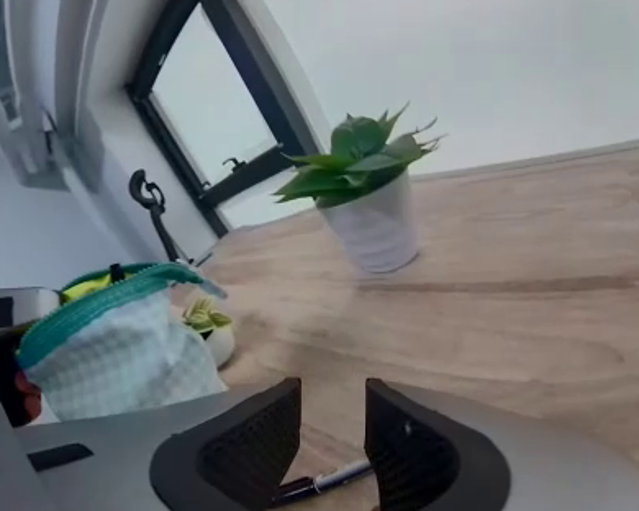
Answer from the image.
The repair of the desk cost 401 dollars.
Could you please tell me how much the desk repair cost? 401 dollars
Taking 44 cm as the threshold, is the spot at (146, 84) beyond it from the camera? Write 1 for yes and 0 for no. 1
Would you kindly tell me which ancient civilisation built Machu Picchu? The Inca
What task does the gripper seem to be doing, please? Reaching for a pen
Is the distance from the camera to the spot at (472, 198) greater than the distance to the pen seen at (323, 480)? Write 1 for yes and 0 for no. 1
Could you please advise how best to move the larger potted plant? Hold it gently by the pot and keep it upright, avoiding the leaves.
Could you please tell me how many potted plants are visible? Two potted plants
